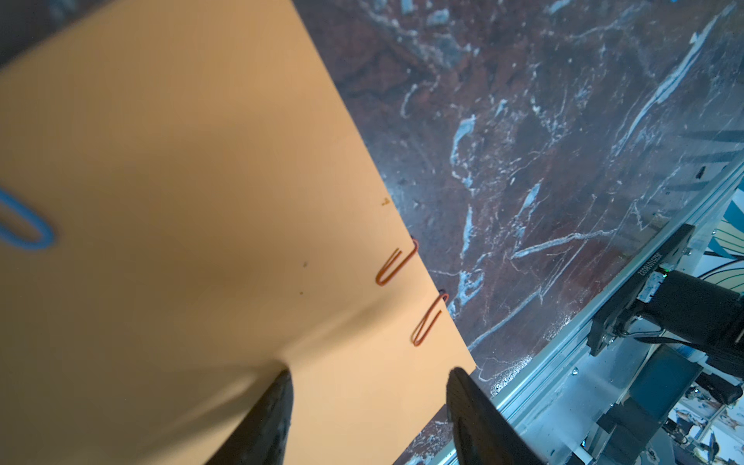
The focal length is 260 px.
> Left or right of the gripper: the orange document at [184, 152]?
left
> For this image, determine the depth of the orange document at [184, 152]. Measure in inches.
2.2 in
